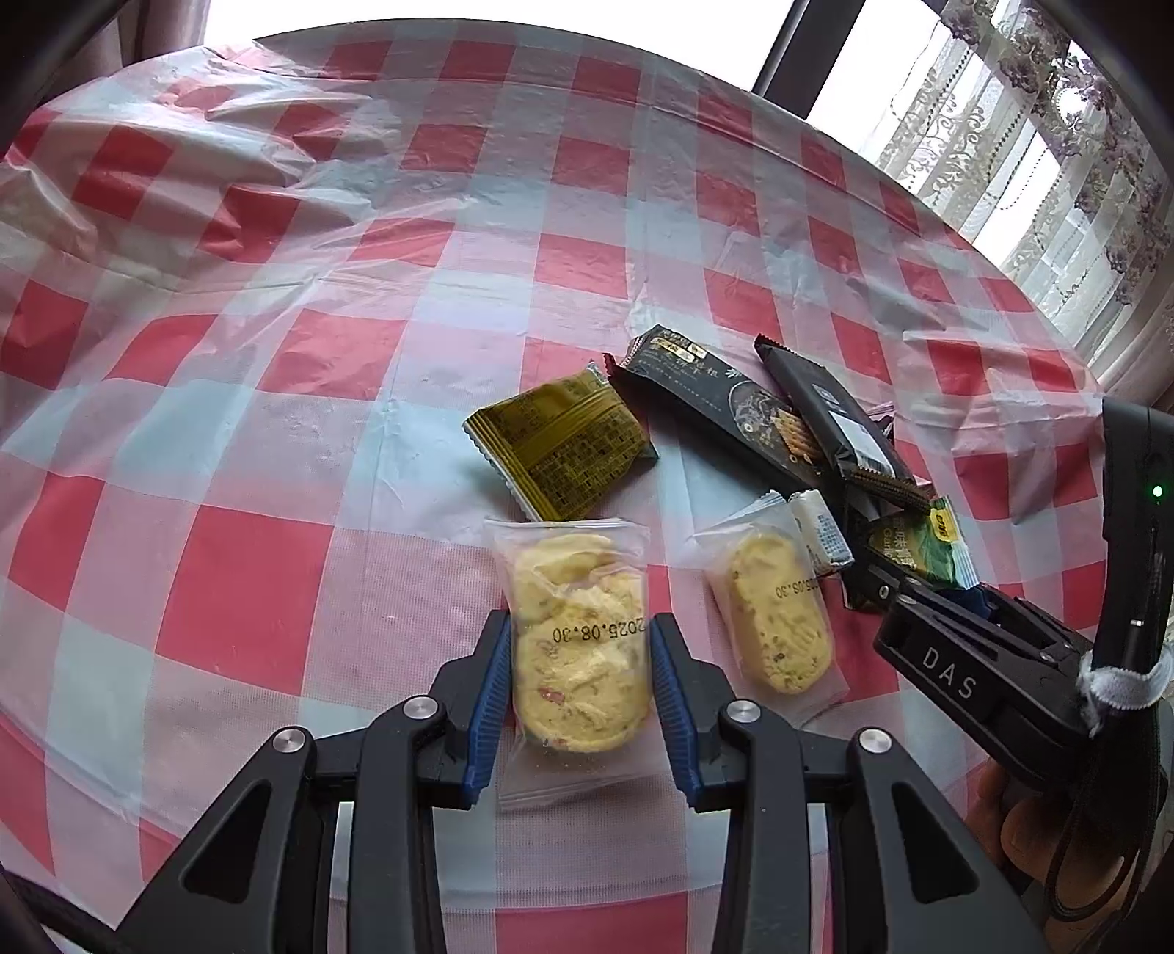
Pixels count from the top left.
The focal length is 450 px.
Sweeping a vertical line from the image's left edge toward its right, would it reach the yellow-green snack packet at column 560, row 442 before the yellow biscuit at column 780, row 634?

yes

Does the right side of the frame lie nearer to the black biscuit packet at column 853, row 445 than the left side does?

yes

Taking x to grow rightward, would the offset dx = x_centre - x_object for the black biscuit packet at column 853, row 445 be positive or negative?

negative

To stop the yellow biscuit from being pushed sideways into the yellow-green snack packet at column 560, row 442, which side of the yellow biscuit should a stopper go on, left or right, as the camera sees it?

left

